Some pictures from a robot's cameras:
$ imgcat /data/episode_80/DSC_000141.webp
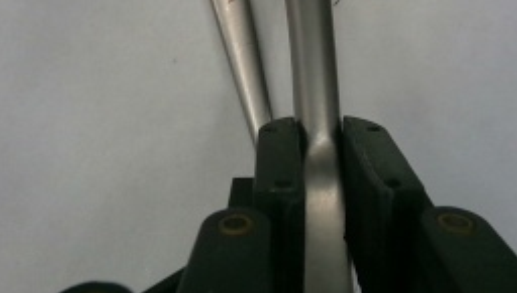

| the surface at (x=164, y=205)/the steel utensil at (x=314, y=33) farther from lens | the surface at (x=164, y=205) |
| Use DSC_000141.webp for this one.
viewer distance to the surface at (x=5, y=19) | 14 cm |
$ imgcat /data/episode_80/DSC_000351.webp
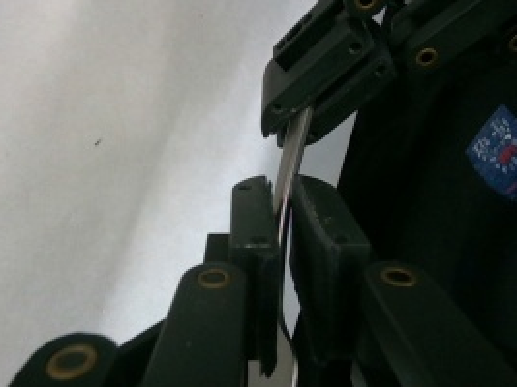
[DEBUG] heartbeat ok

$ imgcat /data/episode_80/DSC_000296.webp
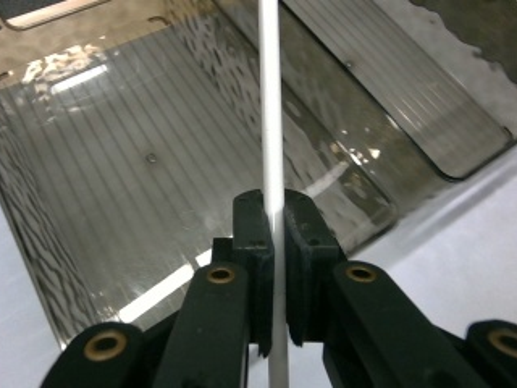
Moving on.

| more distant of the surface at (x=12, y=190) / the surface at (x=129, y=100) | the surface at (x=129, y=100) |
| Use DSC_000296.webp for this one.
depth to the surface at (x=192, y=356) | 5 cm |
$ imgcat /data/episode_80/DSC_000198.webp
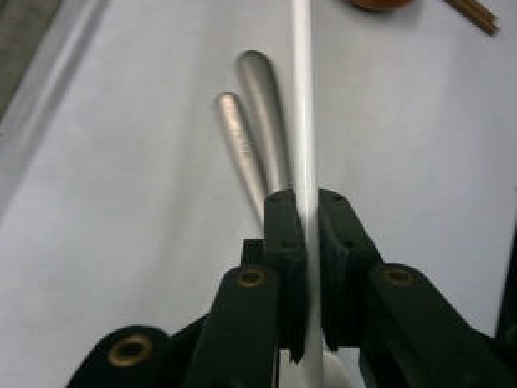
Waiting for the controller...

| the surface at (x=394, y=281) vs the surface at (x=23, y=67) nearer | the surface at (x=394, y=281) |
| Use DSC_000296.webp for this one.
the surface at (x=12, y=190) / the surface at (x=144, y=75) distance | 15 cm |
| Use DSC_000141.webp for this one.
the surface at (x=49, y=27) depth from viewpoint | 14 cm |
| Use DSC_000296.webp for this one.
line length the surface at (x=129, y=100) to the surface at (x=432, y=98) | 25 cm |
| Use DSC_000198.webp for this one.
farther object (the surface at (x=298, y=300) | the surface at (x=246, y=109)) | the surface at (x=246, y=109) |
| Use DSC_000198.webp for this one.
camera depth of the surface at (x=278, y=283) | 7 cm |
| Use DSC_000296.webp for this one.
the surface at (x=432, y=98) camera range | 30 cm |
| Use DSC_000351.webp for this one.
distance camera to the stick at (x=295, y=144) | 12 cm |
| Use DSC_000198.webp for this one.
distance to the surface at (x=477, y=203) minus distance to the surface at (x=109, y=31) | -3 cm |
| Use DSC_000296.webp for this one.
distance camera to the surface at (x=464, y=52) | 29 cm |
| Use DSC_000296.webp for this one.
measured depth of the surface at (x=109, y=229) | 22 cm |
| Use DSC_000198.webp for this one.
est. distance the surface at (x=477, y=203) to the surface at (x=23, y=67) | 24 cm |
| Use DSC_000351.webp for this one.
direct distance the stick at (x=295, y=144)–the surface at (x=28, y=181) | 11 cm |
